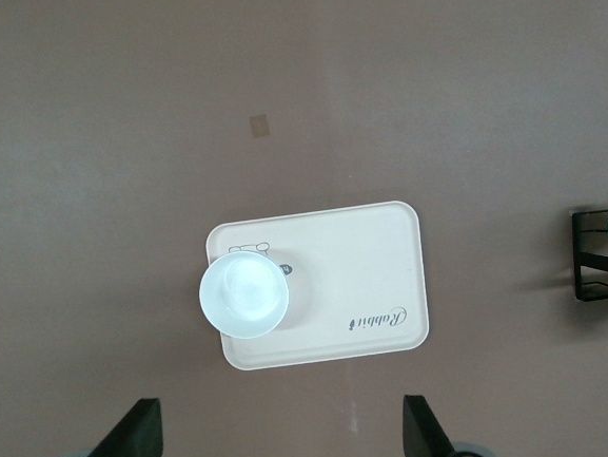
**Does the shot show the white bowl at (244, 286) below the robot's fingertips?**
no

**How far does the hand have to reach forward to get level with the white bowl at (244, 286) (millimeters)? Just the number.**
416

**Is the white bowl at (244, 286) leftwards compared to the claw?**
yes

